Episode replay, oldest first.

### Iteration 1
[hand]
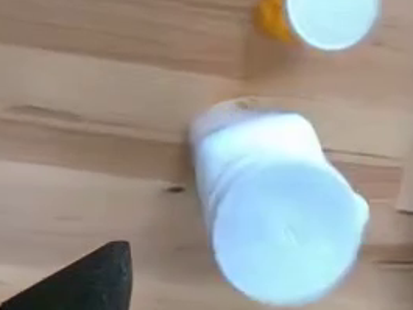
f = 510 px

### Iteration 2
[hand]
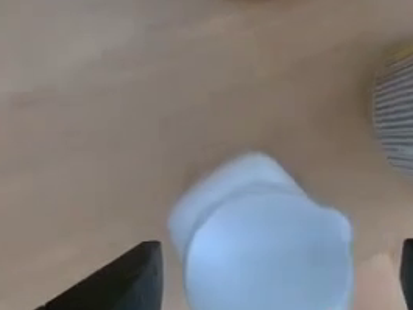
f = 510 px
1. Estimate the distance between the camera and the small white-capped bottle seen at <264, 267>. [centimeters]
11.0 centimeters
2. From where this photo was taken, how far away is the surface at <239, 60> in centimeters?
19.1 centimeters
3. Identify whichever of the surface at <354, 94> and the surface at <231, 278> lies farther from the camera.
the surface at <354, 94>
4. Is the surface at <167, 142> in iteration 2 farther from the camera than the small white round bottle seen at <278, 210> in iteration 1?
yes
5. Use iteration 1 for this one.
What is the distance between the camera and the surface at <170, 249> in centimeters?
21.2 centimeters
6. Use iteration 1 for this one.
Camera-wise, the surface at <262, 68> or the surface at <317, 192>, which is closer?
the surface at <317, 192>
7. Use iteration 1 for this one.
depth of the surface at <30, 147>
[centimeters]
20.0 centimeters
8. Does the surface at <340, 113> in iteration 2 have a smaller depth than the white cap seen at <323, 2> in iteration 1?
no
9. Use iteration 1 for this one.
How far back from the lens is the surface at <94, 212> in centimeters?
20.7 centimeters
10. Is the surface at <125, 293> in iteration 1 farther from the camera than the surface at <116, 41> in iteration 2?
no
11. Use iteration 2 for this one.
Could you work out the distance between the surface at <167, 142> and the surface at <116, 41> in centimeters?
4.2 centimeters
